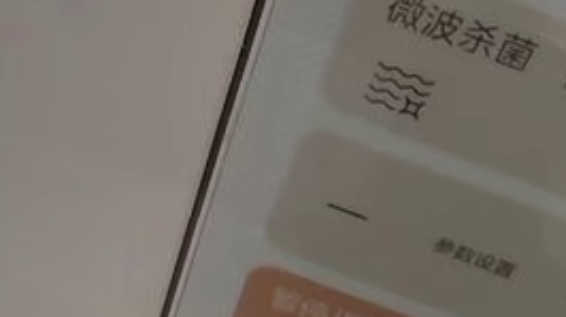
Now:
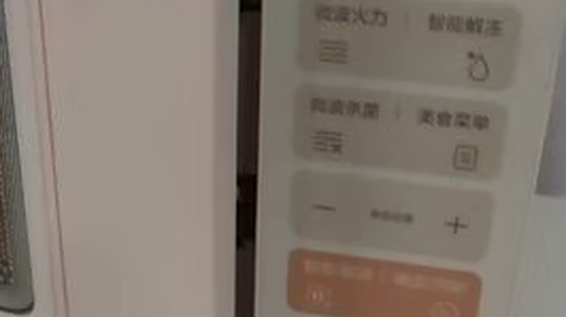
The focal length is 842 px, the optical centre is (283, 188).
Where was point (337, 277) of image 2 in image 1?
out of view
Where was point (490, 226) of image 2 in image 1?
out of view
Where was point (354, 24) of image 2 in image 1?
out of view
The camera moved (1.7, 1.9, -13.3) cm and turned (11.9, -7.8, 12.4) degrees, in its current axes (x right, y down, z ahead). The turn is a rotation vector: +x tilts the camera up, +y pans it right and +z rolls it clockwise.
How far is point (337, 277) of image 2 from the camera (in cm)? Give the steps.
Match in image 1: out of view, so can't triangulate
Estimated depth ≈ 26.2 cm
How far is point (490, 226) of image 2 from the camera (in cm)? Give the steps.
Match in image 1: out of view, so can't triangulate
Estimated depth ≈ 24.4 cm
